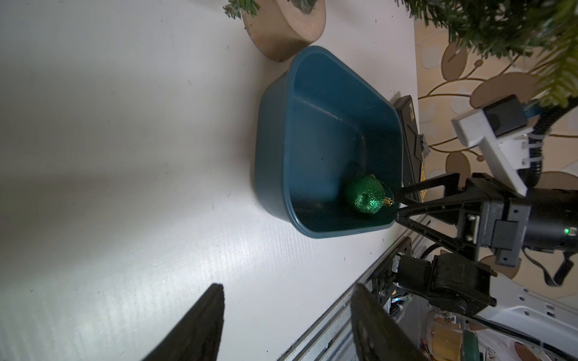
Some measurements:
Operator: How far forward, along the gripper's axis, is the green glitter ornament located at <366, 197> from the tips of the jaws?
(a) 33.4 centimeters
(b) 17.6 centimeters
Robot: (b) 17.6 centimeters
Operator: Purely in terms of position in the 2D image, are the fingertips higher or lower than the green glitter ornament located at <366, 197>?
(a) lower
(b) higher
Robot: (a) lower
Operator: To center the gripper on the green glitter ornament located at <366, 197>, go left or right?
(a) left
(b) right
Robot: (b) right
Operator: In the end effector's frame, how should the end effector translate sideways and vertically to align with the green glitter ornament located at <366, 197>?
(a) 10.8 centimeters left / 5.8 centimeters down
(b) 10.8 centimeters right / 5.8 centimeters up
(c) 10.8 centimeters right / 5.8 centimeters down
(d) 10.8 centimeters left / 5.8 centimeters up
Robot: (c) 10.8 centimeters right / 5.8 centimeters down
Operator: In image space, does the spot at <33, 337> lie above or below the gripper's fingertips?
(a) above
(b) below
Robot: (b) below
